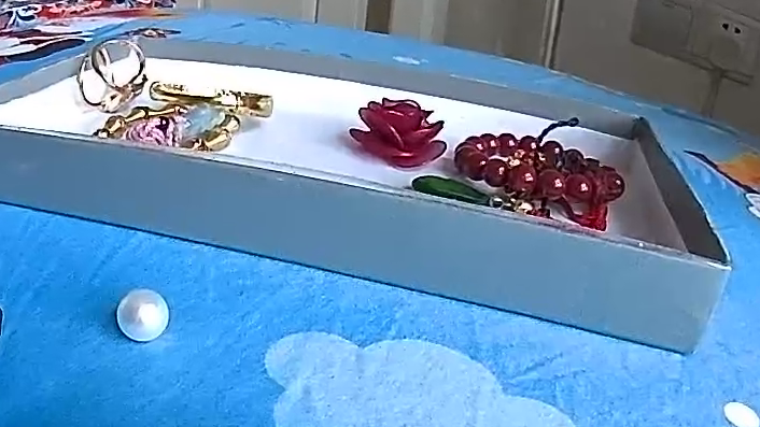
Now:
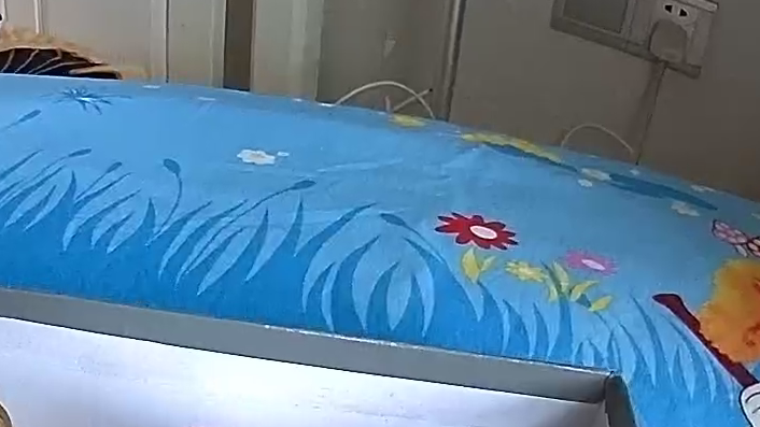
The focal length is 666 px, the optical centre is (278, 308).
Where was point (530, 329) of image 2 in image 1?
hidden
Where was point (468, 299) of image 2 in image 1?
hidden
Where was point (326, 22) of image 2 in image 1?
[448, 32]
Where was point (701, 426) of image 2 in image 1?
[712, 194]
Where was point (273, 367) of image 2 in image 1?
[432, 99]
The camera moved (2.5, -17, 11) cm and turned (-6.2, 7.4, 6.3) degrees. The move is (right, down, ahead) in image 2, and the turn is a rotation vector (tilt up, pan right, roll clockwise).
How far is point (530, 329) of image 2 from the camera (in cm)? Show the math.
Match in image 1: hidden, so can't triangulate
Estimated depth ≈ 26.4 cm
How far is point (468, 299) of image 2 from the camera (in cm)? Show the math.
Match in image 1: hidden, so can't triangulate
Estimated depth ≈ 27.7 cm
